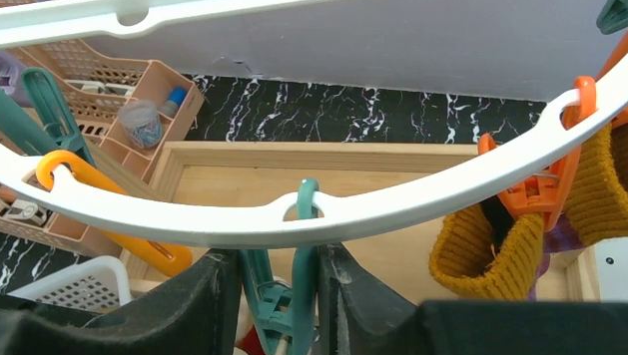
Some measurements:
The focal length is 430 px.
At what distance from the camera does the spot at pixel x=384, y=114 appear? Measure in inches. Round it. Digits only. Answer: 27
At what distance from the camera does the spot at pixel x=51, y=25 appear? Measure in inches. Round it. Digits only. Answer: 6
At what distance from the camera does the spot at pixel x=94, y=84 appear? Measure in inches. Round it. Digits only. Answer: 32
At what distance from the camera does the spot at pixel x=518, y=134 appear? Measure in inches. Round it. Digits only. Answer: 24
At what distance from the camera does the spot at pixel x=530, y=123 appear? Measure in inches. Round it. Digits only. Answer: 24
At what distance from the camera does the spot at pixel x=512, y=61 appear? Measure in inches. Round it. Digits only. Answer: 23
